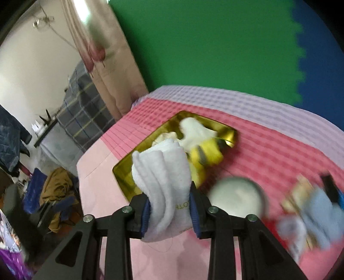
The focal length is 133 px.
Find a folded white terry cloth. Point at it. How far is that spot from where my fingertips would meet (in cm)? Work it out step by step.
Where the fingertips would meet: pixel (171, 184), depth ≈ 12.9 cm
Folded white terry cloth: pixel (163, 179), depth ≈ 9.7 cm
Forward = object depth - fingertip depth = 9.7 - 12.9 = -3.2 cm
Right of the fingertips ≈ -0.6 cm
Down from the fingertips ≈ -1.4 cm
Distance = √(forward² + right² + down²) = √((-3.2)² + (-0.6)² + (-1.4)²) = 3.5 cm
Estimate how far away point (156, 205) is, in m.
0.089
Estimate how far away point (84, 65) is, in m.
0.702
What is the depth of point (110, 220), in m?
0.062
